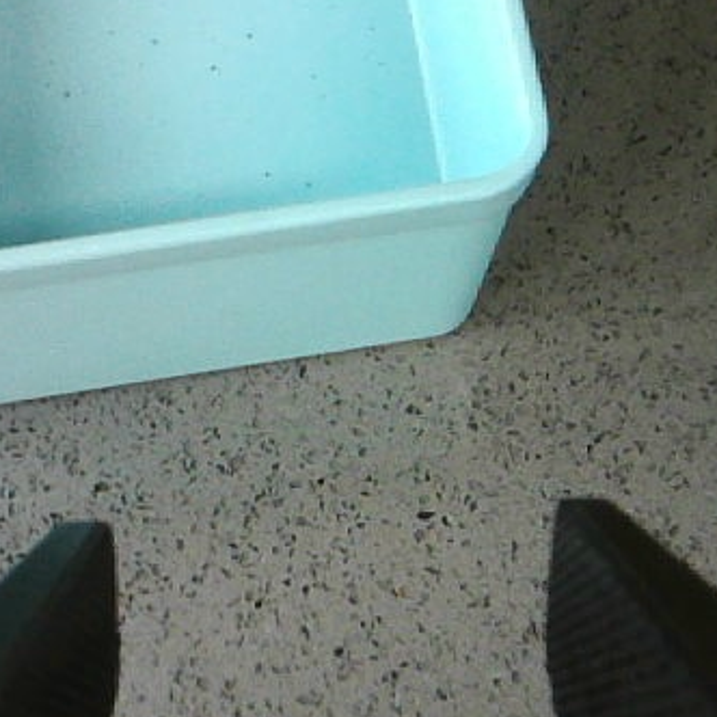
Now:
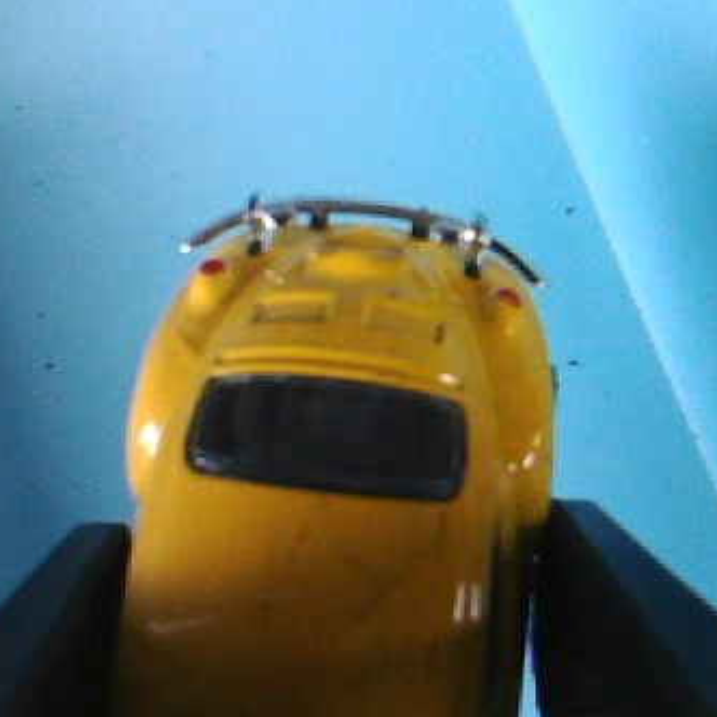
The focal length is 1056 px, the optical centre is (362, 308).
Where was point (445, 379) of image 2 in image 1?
out of view
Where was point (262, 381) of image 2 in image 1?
out of view
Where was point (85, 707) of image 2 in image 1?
on the gripper
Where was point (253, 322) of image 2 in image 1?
out of view
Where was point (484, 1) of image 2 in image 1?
out of view
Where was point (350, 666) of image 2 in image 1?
out of view
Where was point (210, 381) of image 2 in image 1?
out of view
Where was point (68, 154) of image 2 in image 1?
out of view
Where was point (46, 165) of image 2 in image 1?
out of view
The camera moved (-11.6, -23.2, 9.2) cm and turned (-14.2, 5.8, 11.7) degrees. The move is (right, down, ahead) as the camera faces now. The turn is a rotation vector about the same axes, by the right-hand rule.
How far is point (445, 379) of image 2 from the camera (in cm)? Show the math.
Match in image 1: out of view, so can't triangulate
Estimated depth ≈ 10.6 cm
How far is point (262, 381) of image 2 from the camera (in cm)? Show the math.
Match in image 1: out of view, so can't triangulate
Estimated depth ≈ 10.2 cm
